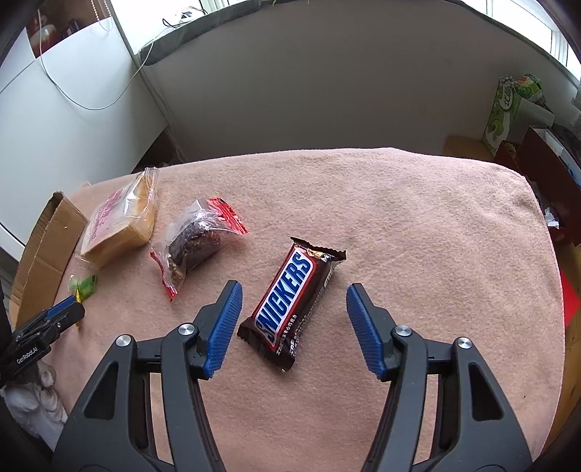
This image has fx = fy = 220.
Operator: Which is further off, the surface at (324, 193) or the surface at (293, 383)? Answer in JSON.
Robot: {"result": "surface at (324, 193)"}
Operator: How much distance separates the camera from the surface at (321, 120)? (in cm) Answer in JSON.
Robot: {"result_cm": 61}
Operator: Tell me how far into the scene the surface at (209, 84) sits, measured from the camera. (in cm) Answer in JSON.
Robot: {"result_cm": 53}
Operator: Estimate the camera's range to the surface at (313, 265). (in cm) Answer in JSON.
Robot: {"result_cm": 13}
Operator: For this image, determine the depth of the surface at (267, 227). (in cm) Answer in JSON.
Robot: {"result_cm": 17}
